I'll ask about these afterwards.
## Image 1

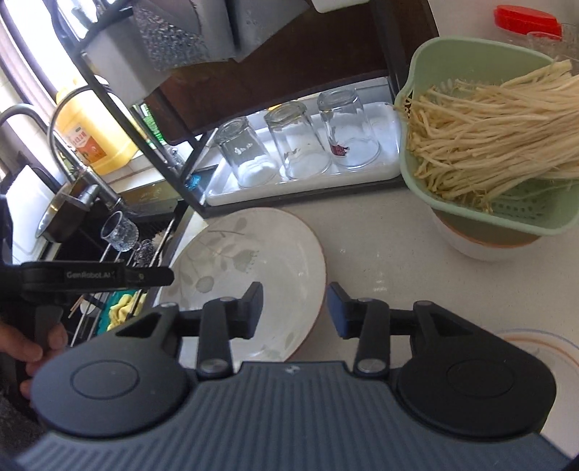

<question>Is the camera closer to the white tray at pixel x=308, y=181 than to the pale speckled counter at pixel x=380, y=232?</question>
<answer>No.</answer>
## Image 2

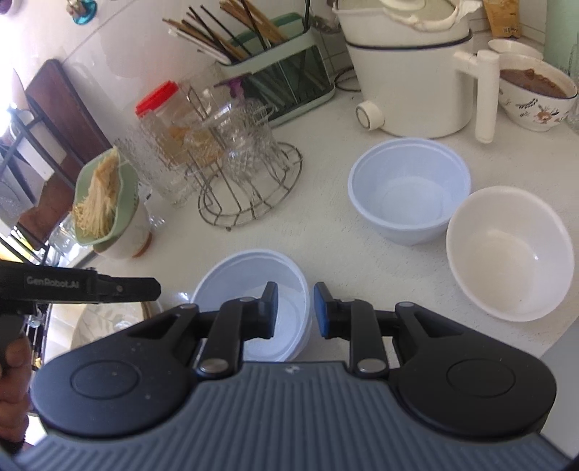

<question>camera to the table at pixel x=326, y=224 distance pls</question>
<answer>Around 29.0 cm.</answer>
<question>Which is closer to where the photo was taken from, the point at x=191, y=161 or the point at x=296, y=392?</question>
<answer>The point at x=296, y=392.</answer>
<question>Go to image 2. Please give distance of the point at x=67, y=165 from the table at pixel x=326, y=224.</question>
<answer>Around 46.6 cm.</answer>
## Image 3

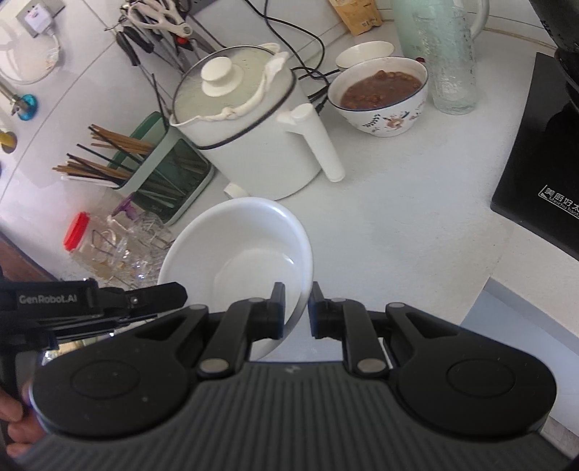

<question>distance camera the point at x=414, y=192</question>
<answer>Around 29.8 cm.</answer>
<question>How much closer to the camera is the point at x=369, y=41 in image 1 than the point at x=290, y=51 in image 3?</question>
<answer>37.2 cm.</answer>
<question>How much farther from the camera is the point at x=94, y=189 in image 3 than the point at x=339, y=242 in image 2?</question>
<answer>18.3 cm.</answer>
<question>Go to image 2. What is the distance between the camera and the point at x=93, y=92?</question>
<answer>Around 38.0 cm.</answer>
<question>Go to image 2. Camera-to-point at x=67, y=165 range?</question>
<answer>Around 35.1 cm.</answer>
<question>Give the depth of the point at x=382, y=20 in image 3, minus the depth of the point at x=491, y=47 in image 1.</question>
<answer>49.0 cm.</answer>
